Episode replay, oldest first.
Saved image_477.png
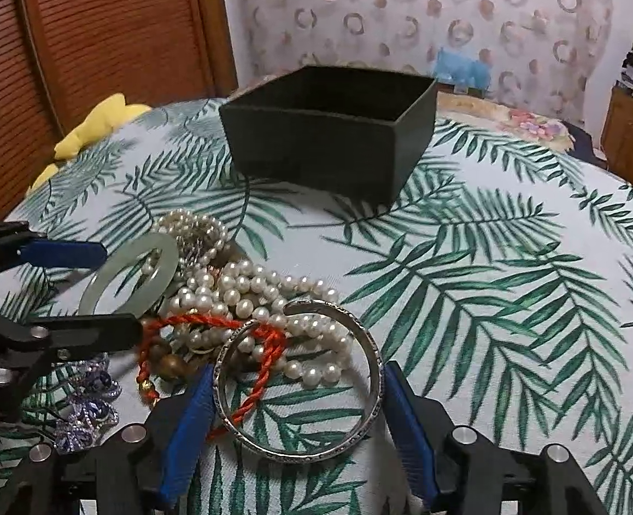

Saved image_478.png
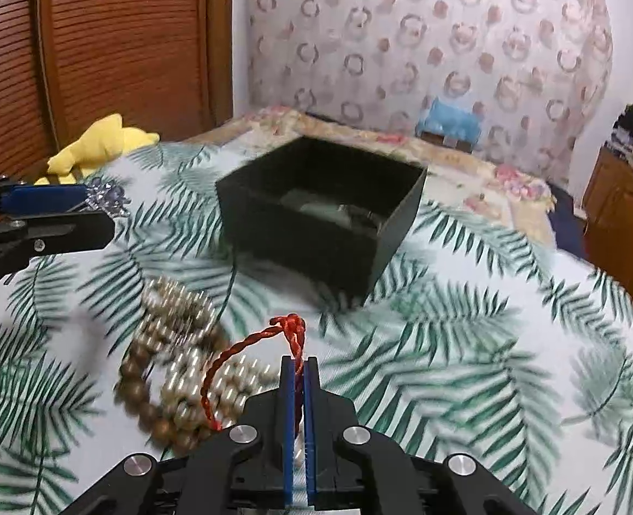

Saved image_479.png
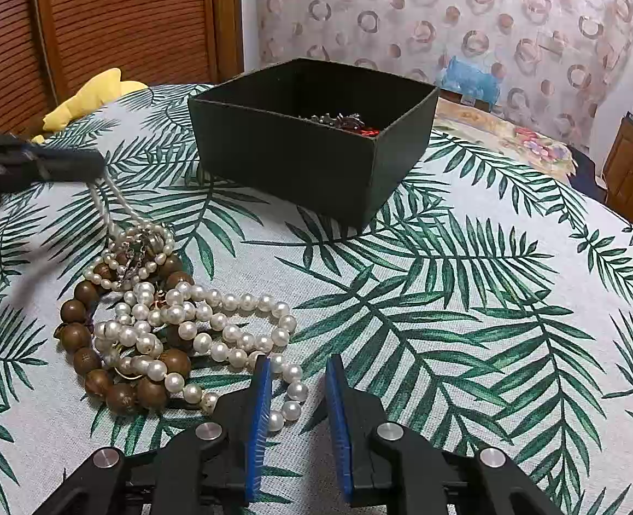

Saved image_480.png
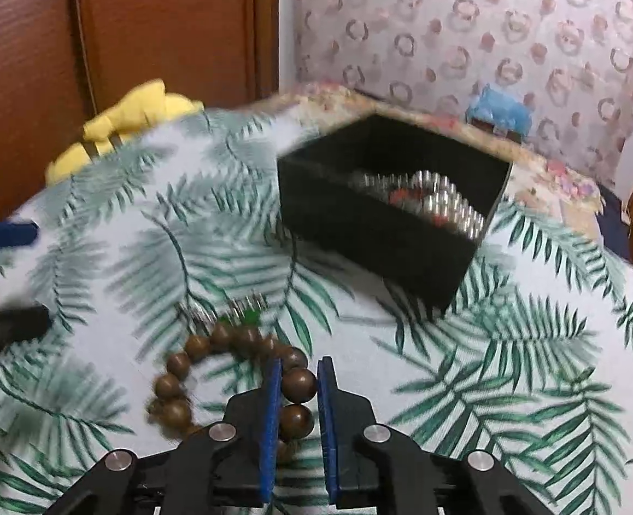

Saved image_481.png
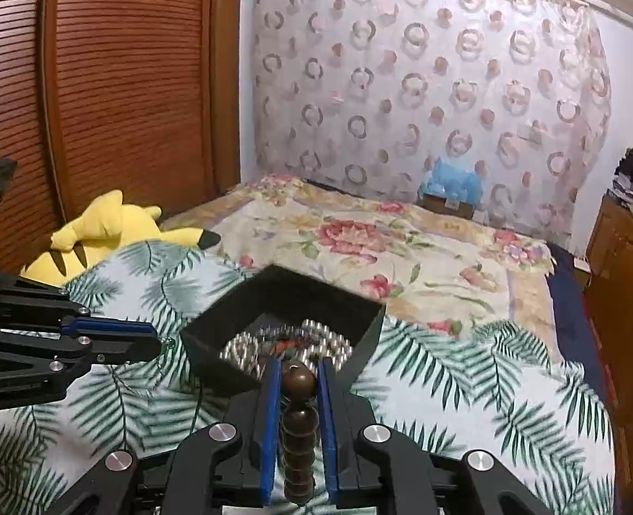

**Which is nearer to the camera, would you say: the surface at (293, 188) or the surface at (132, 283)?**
The surface at (132, 283)

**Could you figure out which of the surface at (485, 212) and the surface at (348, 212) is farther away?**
The surface at (485, 212)

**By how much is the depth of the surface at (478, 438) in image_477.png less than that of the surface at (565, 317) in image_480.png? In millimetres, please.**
115 mm

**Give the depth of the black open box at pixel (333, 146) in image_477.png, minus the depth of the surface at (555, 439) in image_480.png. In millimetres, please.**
69 mm

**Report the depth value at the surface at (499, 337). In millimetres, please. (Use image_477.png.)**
Approximately 137 mm

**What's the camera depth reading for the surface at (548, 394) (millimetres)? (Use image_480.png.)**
Approximately 146 mm

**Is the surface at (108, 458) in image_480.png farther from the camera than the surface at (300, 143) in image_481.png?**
No

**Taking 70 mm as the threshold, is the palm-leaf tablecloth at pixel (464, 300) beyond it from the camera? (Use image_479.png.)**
Yes

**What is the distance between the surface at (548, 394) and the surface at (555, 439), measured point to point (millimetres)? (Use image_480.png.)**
Approximately 28 mm

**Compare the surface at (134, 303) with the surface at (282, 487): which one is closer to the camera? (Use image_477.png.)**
The surface at (282, 487)

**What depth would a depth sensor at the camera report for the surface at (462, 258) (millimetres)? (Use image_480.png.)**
Approximately 159 mm

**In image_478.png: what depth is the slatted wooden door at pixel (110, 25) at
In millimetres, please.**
Approximately 725 mm

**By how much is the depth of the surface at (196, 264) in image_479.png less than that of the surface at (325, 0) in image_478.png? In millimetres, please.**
1497 mm

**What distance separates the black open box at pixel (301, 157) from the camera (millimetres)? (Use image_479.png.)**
Approximately 172 mm

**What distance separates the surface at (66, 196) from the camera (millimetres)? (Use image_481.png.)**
Approximately 807 mm

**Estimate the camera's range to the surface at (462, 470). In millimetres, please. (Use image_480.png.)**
Approximately 63 mm

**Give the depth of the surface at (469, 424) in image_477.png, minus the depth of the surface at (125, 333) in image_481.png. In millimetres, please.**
-56 mm

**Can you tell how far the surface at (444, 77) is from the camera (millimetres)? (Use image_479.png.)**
Approximately 1689 mm

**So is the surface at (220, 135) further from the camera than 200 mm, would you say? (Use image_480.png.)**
Yes

